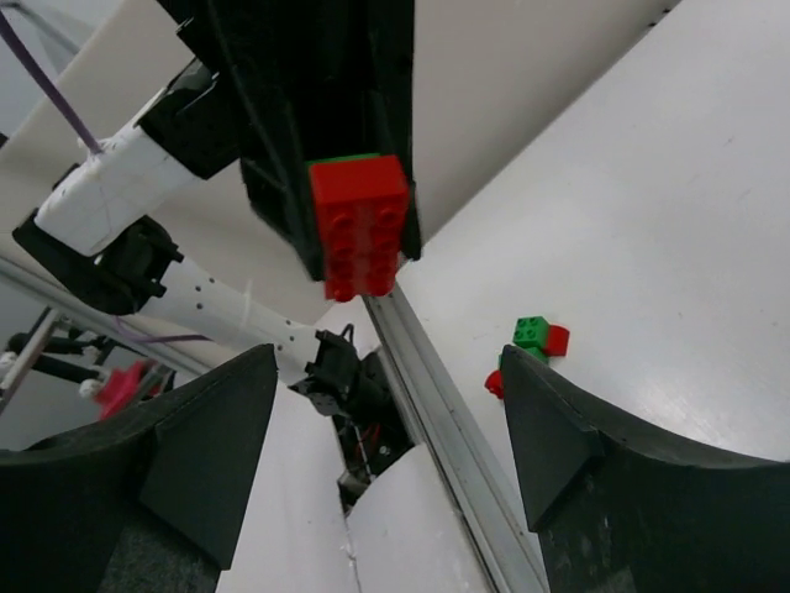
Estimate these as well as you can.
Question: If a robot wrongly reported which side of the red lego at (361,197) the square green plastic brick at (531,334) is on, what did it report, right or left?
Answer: left

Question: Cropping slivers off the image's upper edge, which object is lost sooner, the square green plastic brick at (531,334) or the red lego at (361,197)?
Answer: the red lego

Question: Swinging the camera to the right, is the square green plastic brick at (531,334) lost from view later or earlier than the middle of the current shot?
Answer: later

